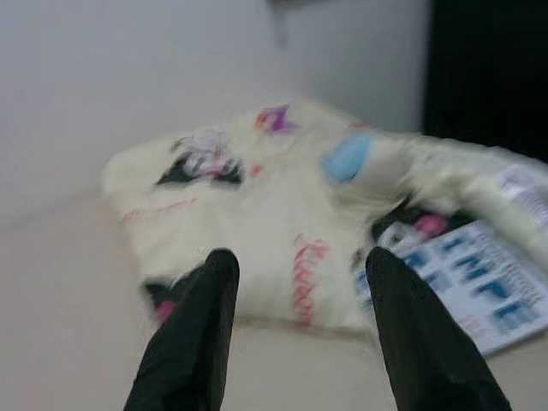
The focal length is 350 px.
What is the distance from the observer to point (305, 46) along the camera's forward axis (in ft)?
3.03

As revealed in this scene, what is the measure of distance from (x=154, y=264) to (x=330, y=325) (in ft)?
0.87

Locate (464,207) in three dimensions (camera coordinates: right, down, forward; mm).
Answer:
(251, 4, 469)

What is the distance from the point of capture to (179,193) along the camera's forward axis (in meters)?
0.68

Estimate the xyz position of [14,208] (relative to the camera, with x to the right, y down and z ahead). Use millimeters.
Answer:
(-604, 10, 811)

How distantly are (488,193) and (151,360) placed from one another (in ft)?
1.55

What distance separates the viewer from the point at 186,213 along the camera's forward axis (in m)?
0.60

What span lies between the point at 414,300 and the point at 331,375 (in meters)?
0.38

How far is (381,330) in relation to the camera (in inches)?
3.80

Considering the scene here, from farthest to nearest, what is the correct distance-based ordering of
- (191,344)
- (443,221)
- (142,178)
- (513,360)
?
(142,178) > (443,221) > (513,360) > (191,344)

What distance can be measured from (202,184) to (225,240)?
249 mm

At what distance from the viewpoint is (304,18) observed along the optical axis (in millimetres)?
890

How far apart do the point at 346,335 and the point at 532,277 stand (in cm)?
22.5

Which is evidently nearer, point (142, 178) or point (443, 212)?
point (443, 212)

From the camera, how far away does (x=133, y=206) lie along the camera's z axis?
67.3 cm

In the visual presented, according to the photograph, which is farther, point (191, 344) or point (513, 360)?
point (513, 360)

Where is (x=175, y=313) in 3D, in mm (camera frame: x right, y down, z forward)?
(-21, 23, 74)

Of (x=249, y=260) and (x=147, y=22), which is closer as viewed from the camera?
(x=249, y=260)

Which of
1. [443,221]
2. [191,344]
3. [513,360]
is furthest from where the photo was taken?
[443,221]

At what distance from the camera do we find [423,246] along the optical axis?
45.9 centimetres

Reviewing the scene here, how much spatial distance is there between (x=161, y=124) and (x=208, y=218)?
0.40 metres

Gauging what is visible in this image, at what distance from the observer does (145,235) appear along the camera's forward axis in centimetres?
59.1

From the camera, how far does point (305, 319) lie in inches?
17.47
